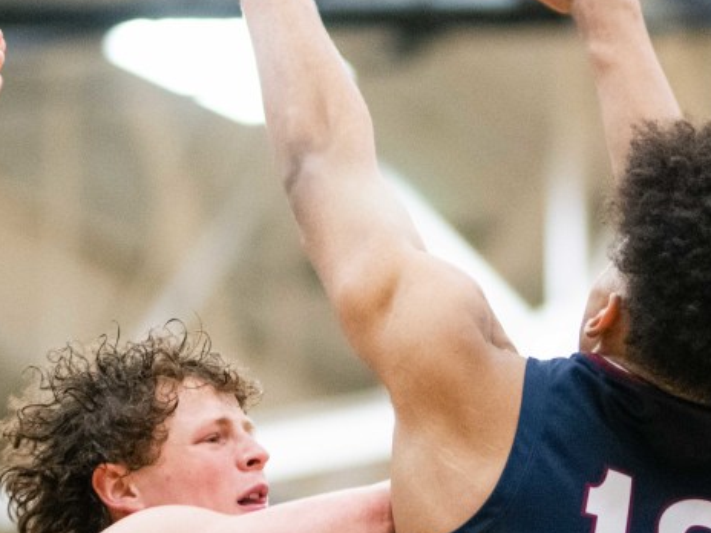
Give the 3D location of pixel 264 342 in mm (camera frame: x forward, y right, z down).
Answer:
(34853, -692, 576)

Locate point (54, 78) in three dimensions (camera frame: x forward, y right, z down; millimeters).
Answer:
(28660, -1873, -1168)

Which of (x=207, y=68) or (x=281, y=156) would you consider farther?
(x=207, y=68)

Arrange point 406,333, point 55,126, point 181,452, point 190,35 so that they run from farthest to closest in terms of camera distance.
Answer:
point 55,126
point 190,35
point 181,452
point 406,333

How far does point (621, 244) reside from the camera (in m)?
6.08

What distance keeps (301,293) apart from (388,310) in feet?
92.9

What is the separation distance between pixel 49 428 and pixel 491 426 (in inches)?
56.3

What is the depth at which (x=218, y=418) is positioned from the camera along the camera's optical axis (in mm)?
7127

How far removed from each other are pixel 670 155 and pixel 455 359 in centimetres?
43

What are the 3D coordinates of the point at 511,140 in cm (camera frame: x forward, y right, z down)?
(3192, 108, -88)

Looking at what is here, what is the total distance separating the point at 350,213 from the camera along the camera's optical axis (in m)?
6.19

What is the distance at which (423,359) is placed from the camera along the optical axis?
5.90m

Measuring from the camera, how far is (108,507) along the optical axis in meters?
7.12

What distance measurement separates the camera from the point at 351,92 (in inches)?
259

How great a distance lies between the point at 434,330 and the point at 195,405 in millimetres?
1264

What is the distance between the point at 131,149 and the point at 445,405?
86.2 feet

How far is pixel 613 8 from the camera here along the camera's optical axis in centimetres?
739

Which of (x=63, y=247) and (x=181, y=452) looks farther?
(x=63, y=247)

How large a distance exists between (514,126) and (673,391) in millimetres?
25630

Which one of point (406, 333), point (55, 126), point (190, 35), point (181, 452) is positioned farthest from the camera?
point (55, 126)

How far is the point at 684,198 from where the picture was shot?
5.95 m

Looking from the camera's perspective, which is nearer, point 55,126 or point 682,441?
point 682,441

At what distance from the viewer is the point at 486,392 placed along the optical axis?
593cm
